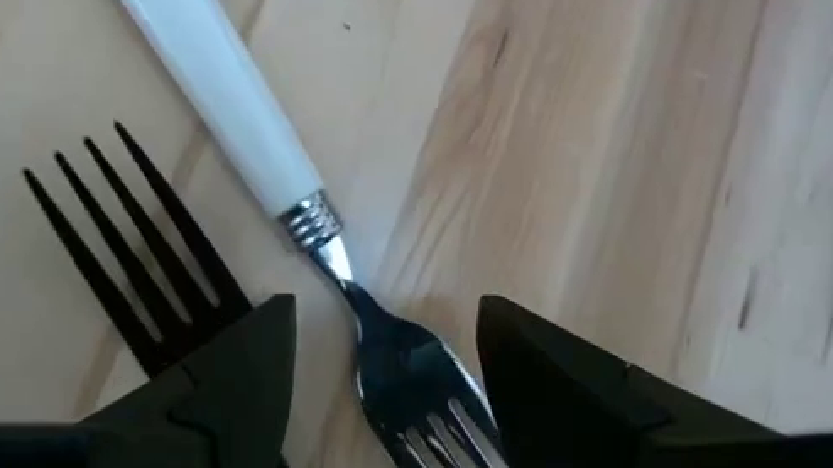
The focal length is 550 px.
To bring the fingertips to the black fork located at (127, 249), the gripper must move 50 mm left, 15 mm up and 0 mm back.
To bring the fingertips to the white-handled fork located at (203, 80), the gripper must move 36 mm left, 45 mm up and 12 mm forward.
